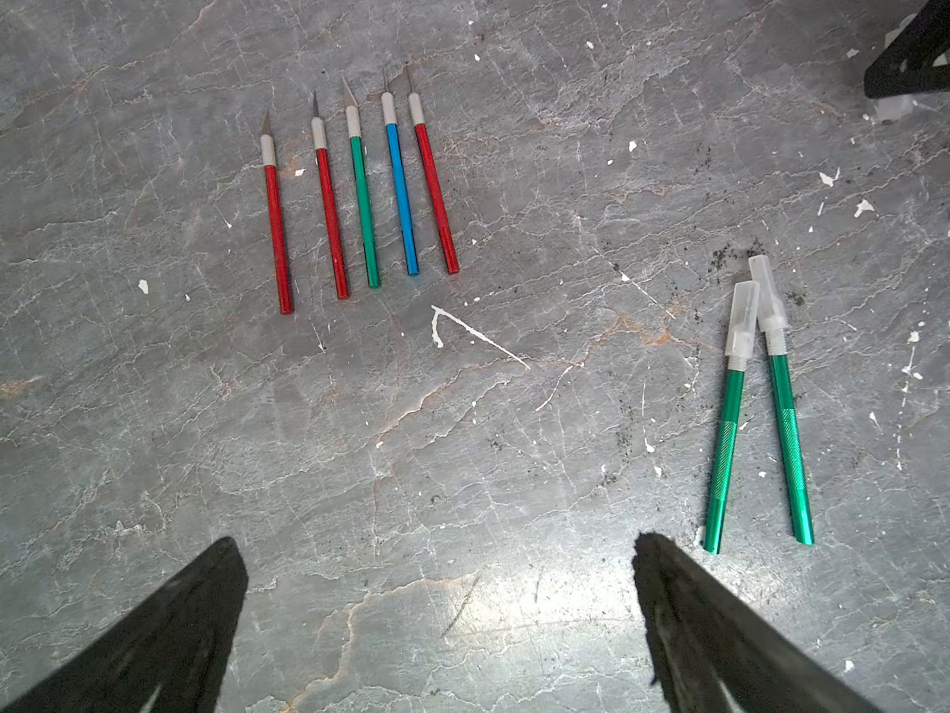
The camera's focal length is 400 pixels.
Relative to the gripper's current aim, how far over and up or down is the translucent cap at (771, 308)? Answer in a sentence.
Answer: To face the translucent cap at (771, 308) head-on, the hand should translate 18.3 centimeters right and 0.4 centimeters up.
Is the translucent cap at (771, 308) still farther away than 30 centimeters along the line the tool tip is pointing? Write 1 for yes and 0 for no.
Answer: 0
